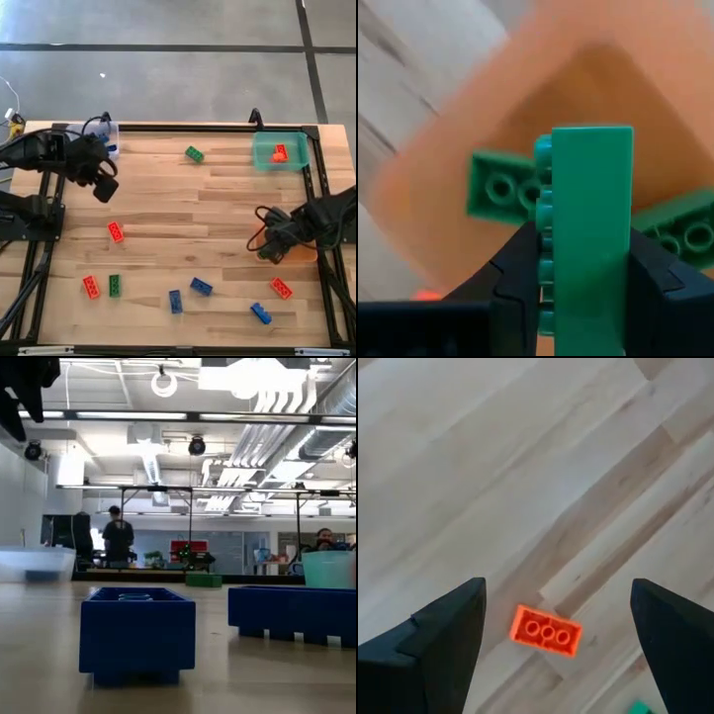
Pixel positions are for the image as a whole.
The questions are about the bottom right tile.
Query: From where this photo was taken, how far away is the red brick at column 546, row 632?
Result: It's 316 millimeters away.
